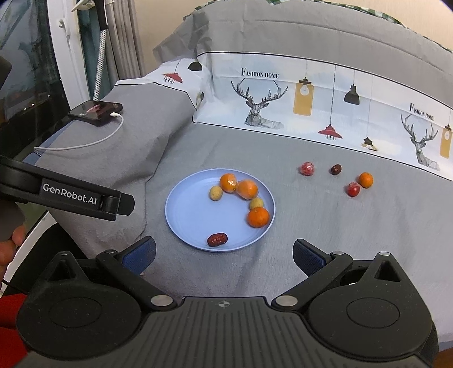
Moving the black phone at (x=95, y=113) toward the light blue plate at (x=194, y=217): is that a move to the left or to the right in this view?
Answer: Right
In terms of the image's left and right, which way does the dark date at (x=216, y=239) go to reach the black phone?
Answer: Left
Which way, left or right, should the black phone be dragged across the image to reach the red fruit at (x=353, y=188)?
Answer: Right
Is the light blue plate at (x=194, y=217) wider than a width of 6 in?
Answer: Yep
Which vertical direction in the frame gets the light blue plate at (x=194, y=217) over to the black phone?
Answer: Up
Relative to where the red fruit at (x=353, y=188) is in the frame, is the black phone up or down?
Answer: Up
